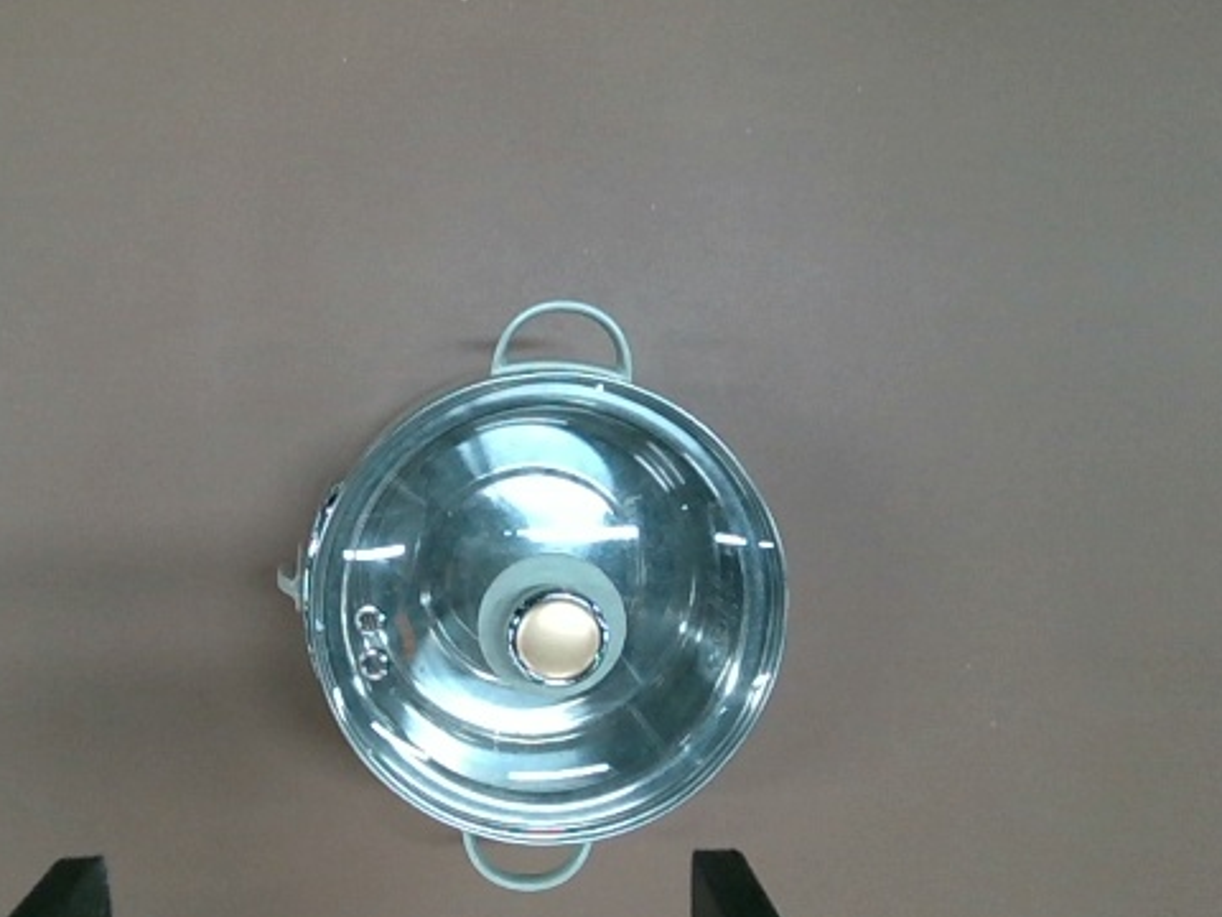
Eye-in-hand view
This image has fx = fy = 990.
Prompt: What's the minimum gripper opening that fits around the pot? [cm]
Response: 24.1

